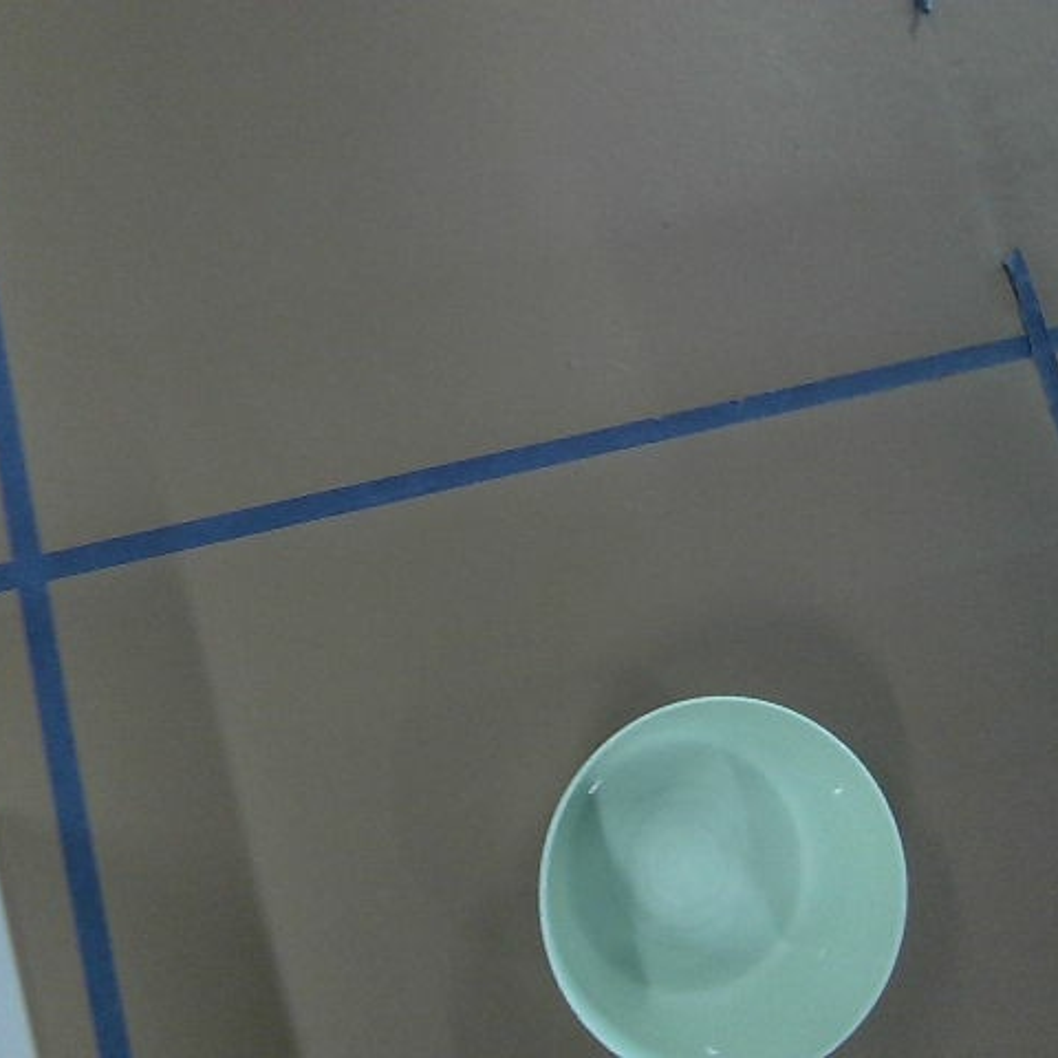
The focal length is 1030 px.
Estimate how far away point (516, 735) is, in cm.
36.5
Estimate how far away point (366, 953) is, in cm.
34.6
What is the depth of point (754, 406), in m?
0.398
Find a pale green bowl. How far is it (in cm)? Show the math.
Pixel: (724, 869)
Endpoints: (541, 877), (904, 877)
Size in pixels = 904 - 541 = 363 px
Actual size: about 11.8 cm
Depth = focal length * actual size / size in pixels = 1030 * 11.8 / 363 = 33.5 cm
